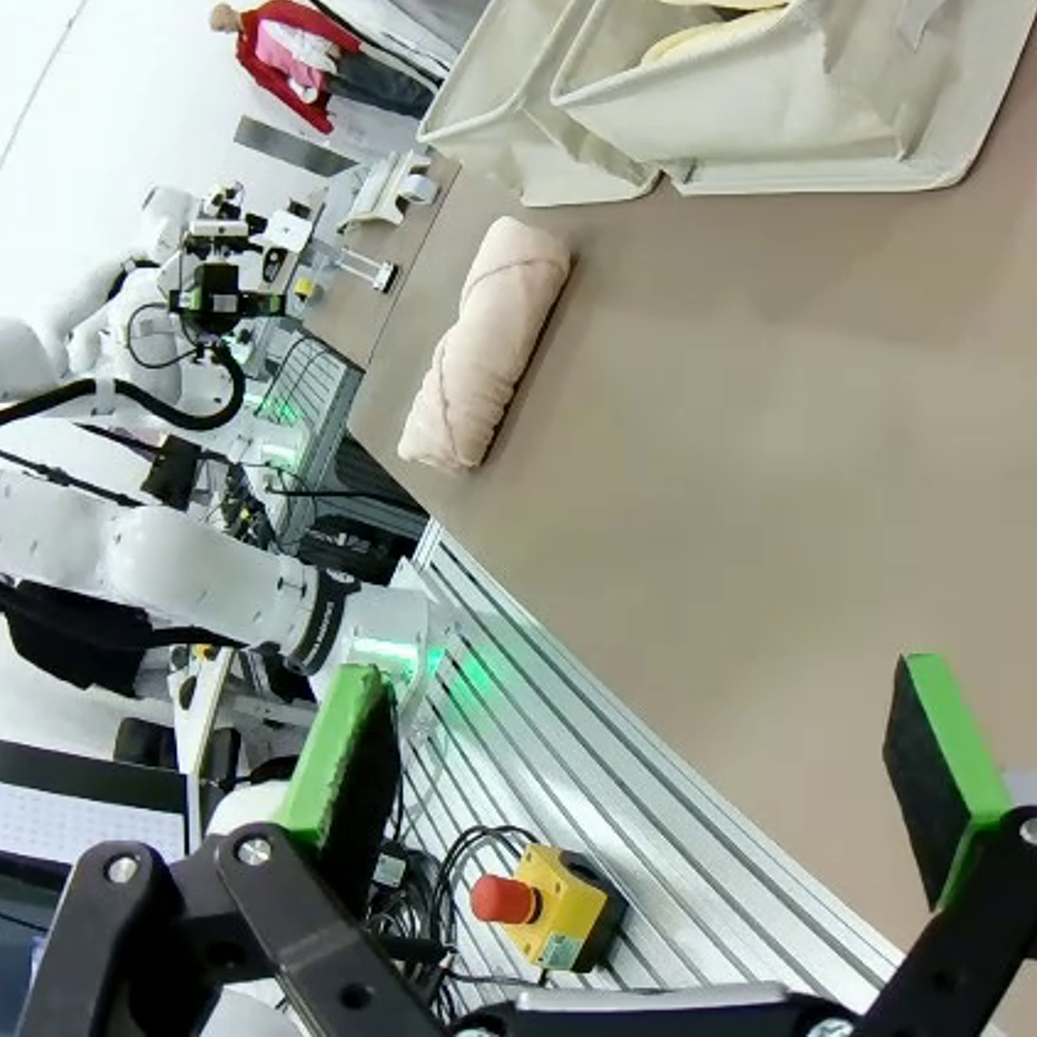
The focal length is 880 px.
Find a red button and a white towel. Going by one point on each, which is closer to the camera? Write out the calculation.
Red button: at (502, 900), depth: about 59.8 cm
White towel: at (517, 273), depth: about 68.8 cm
Compare the depths: 59.8 < 68.8
Answer: red button
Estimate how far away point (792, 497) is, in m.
0.430
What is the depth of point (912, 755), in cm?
11.7
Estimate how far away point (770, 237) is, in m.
0.521
